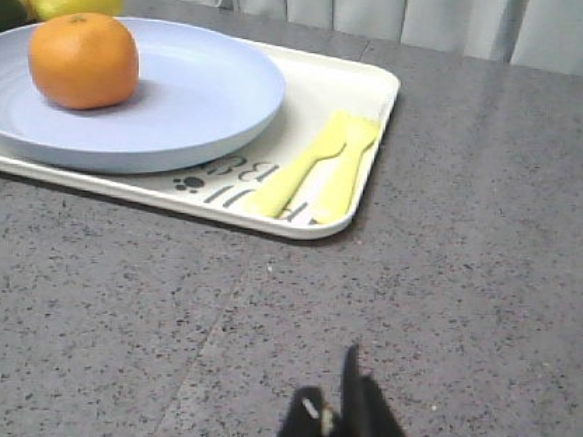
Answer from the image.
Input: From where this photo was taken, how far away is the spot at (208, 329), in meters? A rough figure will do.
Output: 0.34
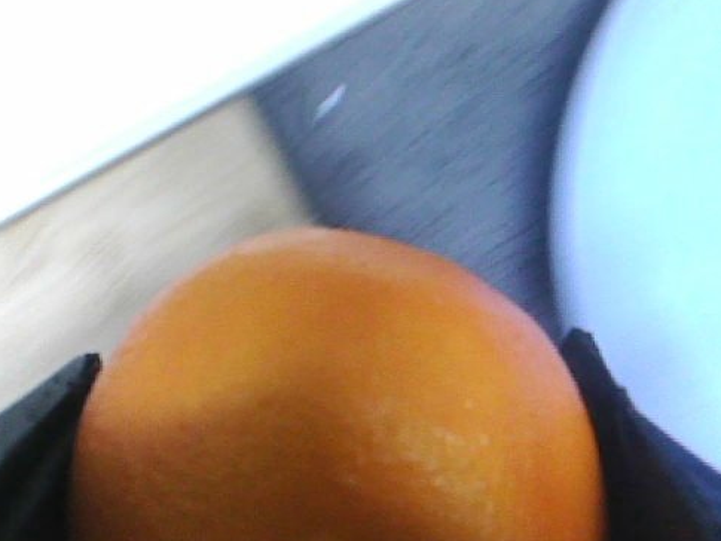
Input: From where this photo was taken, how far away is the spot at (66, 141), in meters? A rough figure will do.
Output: 0.20
